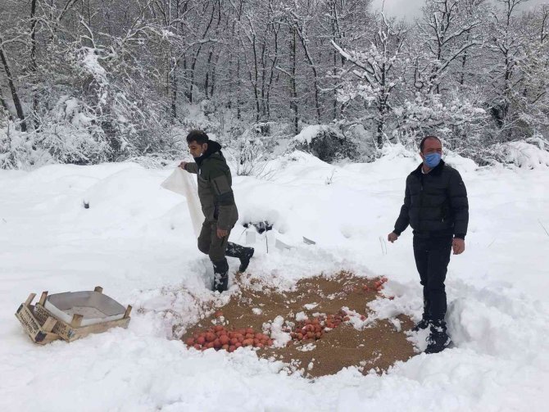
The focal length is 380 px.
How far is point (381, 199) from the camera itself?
6.94 m

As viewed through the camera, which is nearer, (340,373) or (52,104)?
(340,373)

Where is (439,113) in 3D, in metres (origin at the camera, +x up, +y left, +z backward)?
(3.18, -5.68, -13.22)

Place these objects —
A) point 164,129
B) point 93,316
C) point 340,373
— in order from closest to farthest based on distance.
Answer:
1. point 340,373
2. point 93,316
3. point 164,129

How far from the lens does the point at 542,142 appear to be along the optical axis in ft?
43.0

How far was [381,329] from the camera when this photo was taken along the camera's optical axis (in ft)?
11.6

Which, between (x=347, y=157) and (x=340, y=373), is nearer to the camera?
(x=340, y=373)

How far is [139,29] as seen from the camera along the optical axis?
45.7 ft

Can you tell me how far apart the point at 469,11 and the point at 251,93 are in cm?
1159

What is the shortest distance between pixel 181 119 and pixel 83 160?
8.82 m

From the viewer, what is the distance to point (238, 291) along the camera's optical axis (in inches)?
172

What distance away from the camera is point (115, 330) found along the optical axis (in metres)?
3.19

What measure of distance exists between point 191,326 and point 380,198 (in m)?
4.44

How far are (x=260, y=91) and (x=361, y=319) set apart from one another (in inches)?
779

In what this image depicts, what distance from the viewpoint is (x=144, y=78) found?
1473 cm

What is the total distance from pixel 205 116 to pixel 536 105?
1627 cm

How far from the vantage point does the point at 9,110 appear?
1350cm

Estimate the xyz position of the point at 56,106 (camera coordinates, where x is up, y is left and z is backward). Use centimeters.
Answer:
(330, 718, -1269)

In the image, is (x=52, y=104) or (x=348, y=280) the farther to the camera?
(x=52, y=104)

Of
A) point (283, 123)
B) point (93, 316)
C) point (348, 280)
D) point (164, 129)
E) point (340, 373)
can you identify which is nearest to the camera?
point (340, 373)

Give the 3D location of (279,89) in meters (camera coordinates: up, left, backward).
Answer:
(6.61, -0.26, -21.83)

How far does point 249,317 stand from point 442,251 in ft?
6.44

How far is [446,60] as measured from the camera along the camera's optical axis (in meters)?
14.8
